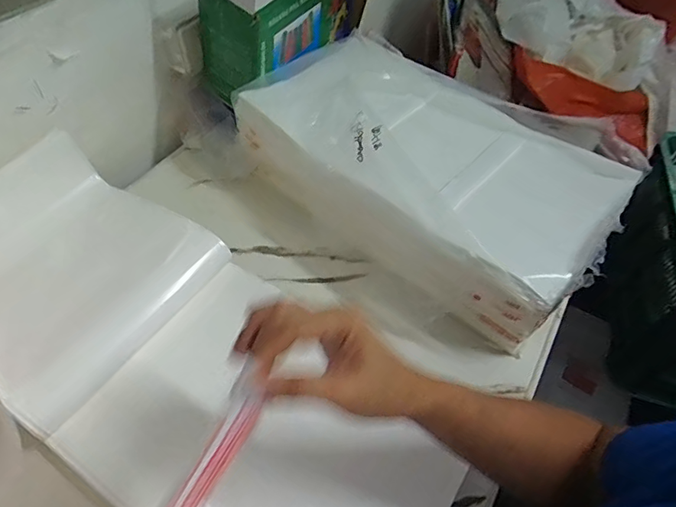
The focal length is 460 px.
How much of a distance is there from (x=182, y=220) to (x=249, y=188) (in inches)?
5.07

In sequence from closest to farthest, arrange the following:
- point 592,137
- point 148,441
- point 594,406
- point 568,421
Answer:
point 568,421
point 148,441
point 592,137
point 594,406

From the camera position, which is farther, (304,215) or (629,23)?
(629,23)

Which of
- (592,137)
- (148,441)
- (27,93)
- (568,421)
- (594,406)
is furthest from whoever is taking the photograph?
(594,406)

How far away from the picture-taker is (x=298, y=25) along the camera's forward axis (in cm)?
64.4

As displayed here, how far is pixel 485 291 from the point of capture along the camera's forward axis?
49.1 centimetres

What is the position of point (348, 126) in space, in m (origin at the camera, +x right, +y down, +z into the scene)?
(0.014, -0.162, 0.592)

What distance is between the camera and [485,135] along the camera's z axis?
2.070 ft

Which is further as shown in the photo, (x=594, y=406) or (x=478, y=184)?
(x=594, y=406)

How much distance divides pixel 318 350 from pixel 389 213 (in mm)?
285

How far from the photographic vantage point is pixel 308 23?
667 mm

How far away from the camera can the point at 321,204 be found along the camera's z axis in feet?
1.957

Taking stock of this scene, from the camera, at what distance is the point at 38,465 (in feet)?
1.416

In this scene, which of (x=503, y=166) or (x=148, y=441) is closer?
(x=148, y=441)

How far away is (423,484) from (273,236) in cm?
35.4

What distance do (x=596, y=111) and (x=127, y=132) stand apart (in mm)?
1124

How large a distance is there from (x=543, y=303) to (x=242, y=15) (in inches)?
18.57

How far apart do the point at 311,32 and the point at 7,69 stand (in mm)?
389

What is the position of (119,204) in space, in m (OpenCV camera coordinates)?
(-0.280, -0.063, 0.593)

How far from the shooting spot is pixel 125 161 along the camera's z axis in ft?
2.175

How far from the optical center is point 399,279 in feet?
1.837

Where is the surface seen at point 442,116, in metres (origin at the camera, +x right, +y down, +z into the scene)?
(0.146, -0.192, 0.645)

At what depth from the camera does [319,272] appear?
0.599 meters
